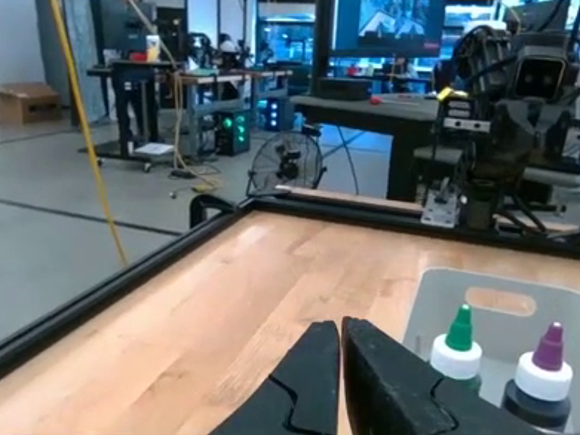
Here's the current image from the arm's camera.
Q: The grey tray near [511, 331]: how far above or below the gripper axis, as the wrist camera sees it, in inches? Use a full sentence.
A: According to the wrist camera, the grey tray near [511, 331] sits relative to the claw's center line at 6.4 inches down.
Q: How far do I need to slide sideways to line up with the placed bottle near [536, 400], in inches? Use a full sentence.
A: The left/right gap between the gripper fingers and the placed bottle near [536, 400] measures 5.0 inches to the right.
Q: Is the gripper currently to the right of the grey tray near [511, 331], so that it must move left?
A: No.
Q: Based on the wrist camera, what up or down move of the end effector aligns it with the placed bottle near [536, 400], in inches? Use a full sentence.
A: The up/down move of the end effector in its own frame that lines it up with the placed bottle near [536, 400] is 4.6 inches down.
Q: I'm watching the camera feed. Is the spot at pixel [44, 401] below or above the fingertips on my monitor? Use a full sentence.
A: In the shot, the spot at pixel [44, 401] is below the fingertips.
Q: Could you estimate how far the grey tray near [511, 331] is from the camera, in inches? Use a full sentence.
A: Measured from the camera, the grey tray near [511, 331] is 16.8 inches away.
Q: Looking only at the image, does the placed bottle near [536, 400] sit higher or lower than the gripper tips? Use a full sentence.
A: The placed bottle near [536, 400] is lower in the image.
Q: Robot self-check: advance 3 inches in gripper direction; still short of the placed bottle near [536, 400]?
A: Yes.
